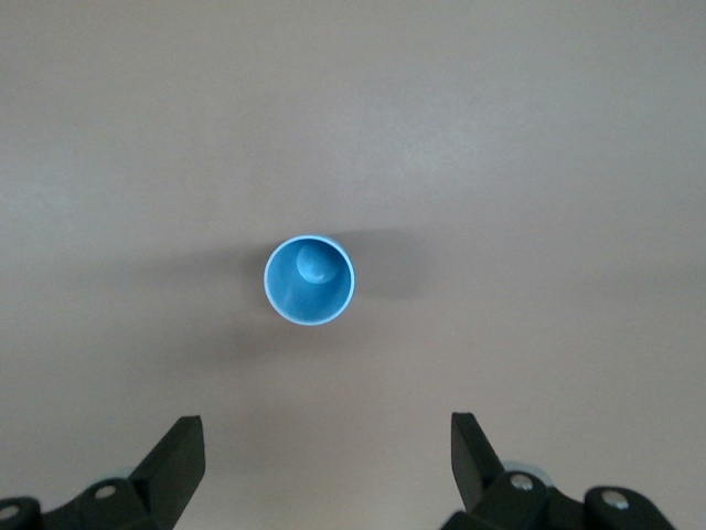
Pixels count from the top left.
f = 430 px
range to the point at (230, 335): 47.8 centimetres
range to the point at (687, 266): 45.2 centimetres
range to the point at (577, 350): 47.1 centimetres
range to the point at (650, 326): 46.4 centimetres
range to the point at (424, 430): 49.1 centimetres
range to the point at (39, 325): 48.0 centimetres
